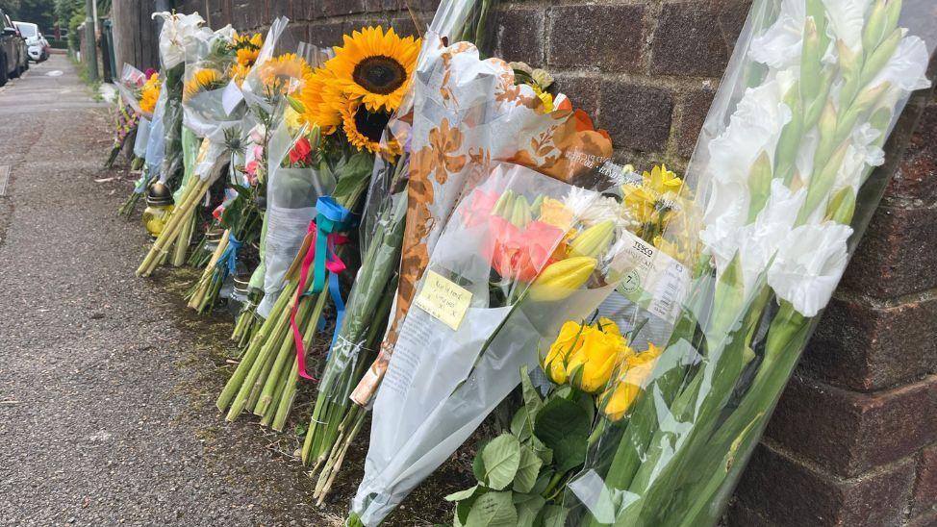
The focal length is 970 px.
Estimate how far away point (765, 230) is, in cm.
91.4
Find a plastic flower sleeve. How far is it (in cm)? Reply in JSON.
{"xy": [468, 149], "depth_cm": 121.8}
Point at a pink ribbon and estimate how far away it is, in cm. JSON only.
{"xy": [303, 272], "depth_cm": 150.0}
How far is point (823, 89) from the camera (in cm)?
91.3
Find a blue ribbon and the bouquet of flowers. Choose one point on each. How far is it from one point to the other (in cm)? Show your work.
Blue ribbon: pixel (324, 254), depth: about 147.2 cm
Bouquet of flowers: pixel (316, 263), depth: about 147.1 cm
Gap in the image plane: about 1.9 cm
Depth gap = 147.2 - 147.1 = 0.1 cm
Distance = sqrt(gap in the image plane^2 + depth gap^2) = sqrt(1.9^2 + 0.1^2) = 1.9 cm
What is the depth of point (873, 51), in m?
0.90
